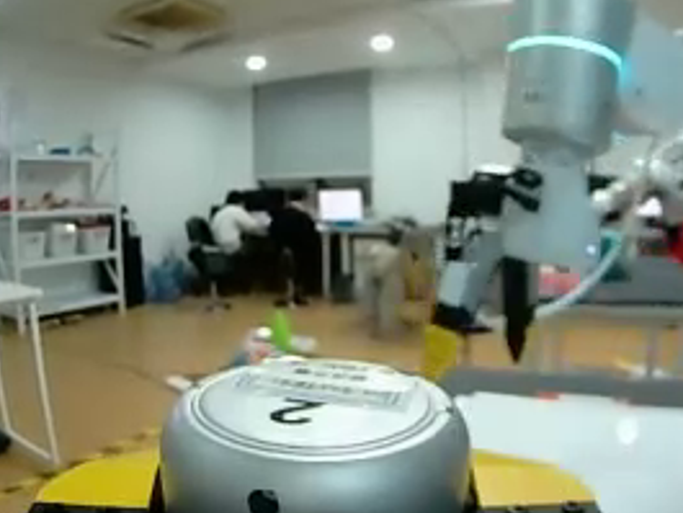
Operator: For this photo, is point [217, 176] or point [78, 194] closer to the camera?
A) point [78, 194] B) point [217, 176]
Robot: A
Operator: Of point [362, 99] and point [295, 341], which lies nearer to the camera?
A) point [295, 341] B) point [362, 99]
Robot: A
Operator: For this photo, is point [416, 39] or point [186, 292] closer to the camera?
A) point [186, 292] B) point [416, 39]
Robot: B
Operator: What's the camera depth reading for point [65, 320]?
A) 4.30m B) 2.60m C) 7.11m
Robot: A
Operator: How far do you reckon point [416, 39] is from point [186, 292]?
A) 2.24m B) 3.45m C) 1.46m
Robot: B
